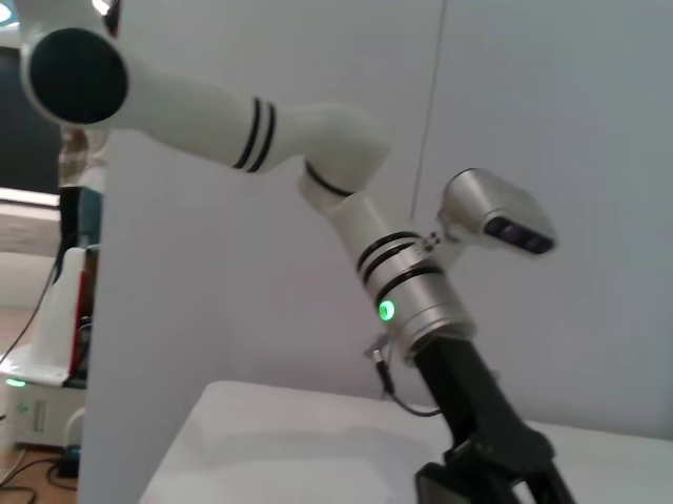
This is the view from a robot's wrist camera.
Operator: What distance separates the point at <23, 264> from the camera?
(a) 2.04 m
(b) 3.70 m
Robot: b
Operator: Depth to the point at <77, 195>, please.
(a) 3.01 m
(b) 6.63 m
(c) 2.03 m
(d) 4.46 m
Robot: c
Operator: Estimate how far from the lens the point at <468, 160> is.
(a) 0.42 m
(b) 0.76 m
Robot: b
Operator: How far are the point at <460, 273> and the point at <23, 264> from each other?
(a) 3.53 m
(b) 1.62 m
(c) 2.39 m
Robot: a
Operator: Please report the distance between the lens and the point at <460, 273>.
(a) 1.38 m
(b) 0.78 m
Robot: b
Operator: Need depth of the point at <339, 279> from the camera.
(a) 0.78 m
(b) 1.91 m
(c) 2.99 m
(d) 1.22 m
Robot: a
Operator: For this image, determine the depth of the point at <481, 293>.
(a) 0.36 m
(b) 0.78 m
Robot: b
